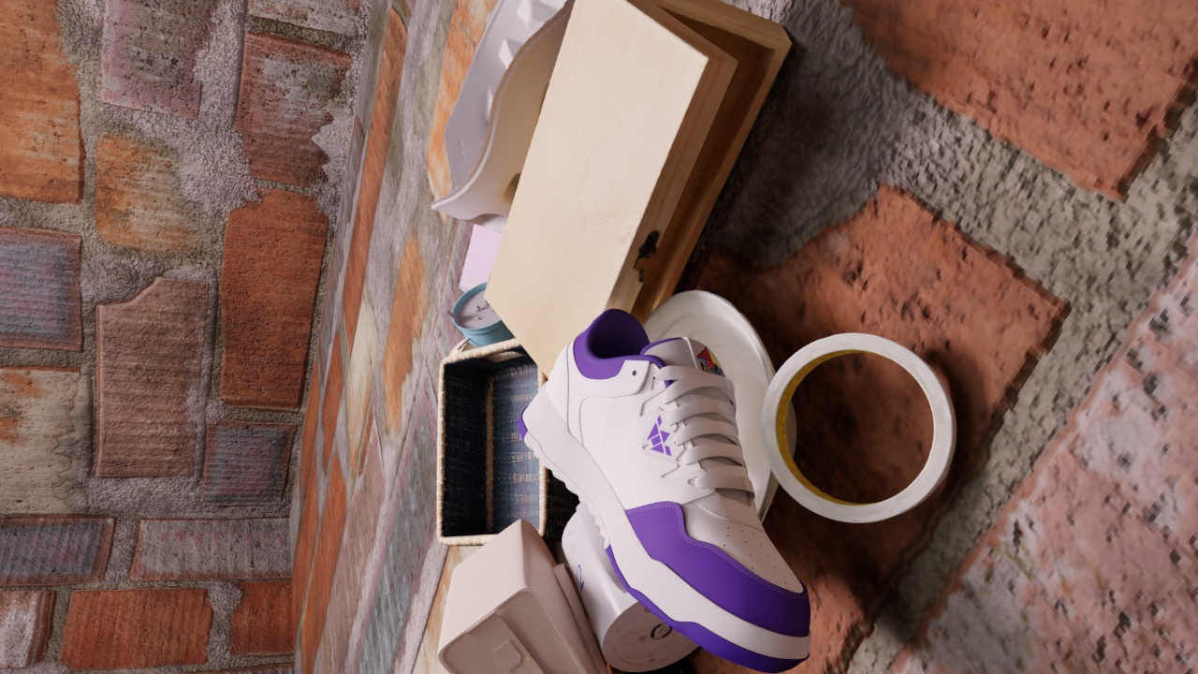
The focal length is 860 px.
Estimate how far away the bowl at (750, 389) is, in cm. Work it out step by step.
Endpoints: (657, 307), (774, 496)
True span ≈ 14.3 cm
Span in the image = √((774 − 657)² + (496 − 307)²) = 222 px
Depth = focal length × true span ÷ span in the image = 860 × 14.3 ÷ 222 = 55.4 cm
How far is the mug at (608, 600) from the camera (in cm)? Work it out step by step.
Endpoints: (565, 526), (675, 663)
True span ≈ 12.4 cm
Span in the image = √((675 − 565)² + (663 − 526)²) = 176 px
Depth = focal length × true span ÷ span in the image = 860 × 12.4 ÷ 176 = 60.6 cm
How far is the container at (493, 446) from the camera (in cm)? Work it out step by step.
Endpoints: (482, 346), (480, 545)
True span ≈ 19.1 cm
Span in the image = √((482 − 480)² + (545 − 346)²) = 199 px
Depth = focal length × true span ÷ span in the image = 860 × 19.1 ÷ 199 = 82.5 cm
